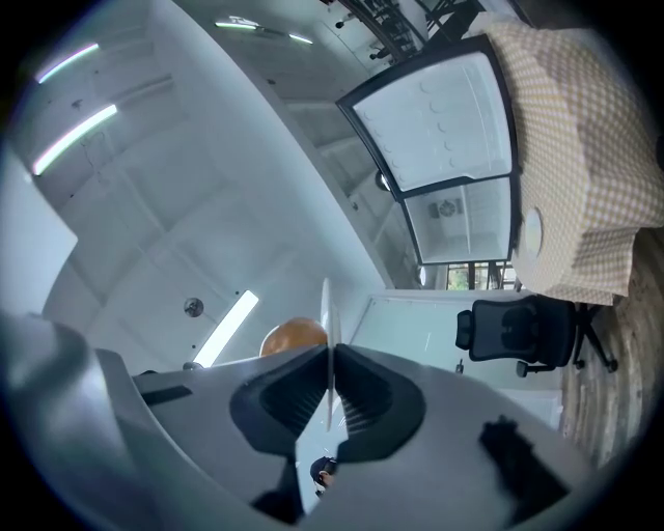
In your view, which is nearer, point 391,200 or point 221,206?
point 221,206

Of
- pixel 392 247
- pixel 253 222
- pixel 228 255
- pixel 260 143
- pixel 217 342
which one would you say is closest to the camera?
pixel 217 342

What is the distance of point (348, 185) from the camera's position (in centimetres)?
372.7

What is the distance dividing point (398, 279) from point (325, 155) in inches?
150.12

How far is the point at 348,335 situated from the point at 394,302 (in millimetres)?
791

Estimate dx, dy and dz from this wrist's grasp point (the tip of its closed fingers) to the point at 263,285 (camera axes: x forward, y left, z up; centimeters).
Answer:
(237.7, 118.3, -28.2)

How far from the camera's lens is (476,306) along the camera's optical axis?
3.403 feet

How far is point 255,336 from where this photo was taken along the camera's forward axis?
90.53 inches

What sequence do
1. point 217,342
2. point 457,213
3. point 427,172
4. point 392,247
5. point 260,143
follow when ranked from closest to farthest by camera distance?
point 427,172
point 457,213
point 217,342
point 260,143
point 392,247

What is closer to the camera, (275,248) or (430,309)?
(430,309)

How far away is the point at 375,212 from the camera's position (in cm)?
407.3

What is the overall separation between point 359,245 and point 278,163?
4.591 feet

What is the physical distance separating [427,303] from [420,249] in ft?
4.44

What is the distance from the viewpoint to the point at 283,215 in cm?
227.5

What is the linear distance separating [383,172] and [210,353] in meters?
2.01

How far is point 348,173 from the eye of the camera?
3742 mm

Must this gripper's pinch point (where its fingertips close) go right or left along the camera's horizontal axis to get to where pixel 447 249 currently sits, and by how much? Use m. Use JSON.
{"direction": "right", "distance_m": 0.586}

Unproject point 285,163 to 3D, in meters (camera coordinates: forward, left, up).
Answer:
(1.546, 0.545, 1.156)

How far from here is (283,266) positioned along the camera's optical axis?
275.7cm

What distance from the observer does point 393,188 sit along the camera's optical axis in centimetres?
50.4

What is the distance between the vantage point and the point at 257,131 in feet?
4.41

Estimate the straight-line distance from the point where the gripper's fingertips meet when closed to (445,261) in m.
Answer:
0.78

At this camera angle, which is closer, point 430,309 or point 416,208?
point 416,208

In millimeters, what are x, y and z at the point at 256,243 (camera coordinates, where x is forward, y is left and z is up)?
(2449, 1290, 376)

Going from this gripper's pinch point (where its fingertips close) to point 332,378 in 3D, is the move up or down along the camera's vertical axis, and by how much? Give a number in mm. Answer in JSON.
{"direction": "down", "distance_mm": 28}

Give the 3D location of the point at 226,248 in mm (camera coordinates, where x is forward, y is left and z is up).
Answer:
(2120, 1641, 265)

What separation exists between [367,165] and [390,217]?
1.72 meters
